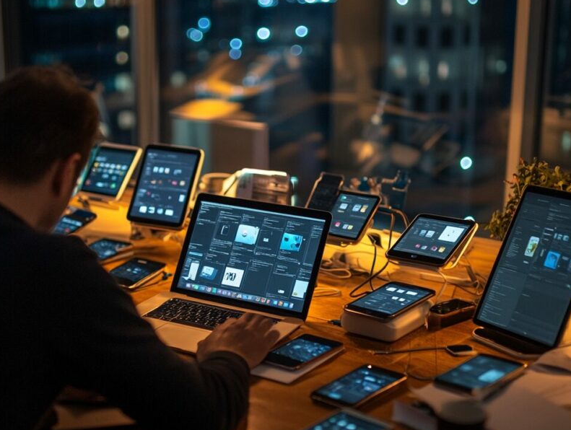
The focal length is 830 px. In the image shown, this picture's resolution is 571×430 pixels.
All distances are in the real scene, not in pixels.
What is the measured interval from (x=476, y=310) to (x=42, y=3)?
397 cm

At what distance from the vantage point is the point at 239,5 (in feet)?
17.7

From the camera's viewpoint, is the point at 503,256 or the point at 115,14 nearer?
the point at 503,256

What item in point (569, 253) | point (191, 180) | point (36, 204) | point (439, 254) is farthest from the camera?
point (191, 180)

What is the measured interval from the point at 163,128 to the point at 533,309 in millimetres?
3014

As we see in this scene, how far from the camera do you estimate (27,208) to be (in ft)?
5.03

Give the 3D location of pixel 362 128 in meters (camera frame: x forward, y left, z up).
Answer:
(5.69, -0.52, 0.58)

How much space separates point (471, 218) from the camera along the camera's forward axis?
8.23 ft

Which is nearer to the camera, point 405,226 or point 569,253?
point 569,253

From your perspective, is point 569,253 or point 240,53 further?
point 240,53

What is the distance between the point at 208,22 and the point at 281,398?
3934 millimetres

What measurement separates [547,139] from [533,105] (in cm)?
28

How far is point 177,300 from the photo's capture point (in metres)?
2.37

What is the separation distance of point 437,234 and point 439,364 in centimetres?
56

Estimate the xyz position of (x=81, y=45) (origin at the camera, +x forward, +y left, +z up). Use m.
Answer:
(5.27, 1.29, 1.07)

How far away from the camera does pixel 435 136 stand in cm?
540

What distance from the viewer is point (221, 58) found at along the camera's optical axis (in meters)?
5.32

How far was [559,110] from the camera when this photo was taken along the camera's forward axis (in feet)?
12.8

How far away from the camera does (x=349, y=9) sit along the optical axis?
533 cm

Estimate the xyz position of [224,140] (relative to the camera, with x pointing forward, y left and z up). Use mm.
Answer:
(3486, 256, 311)

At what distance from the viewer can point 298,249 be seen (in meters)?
2.24

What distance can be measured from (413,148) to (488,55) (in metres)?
0.99

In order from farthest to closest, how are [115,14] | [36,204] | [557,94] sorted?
1. [115,14]
2. [557,94]
3. [36,204]
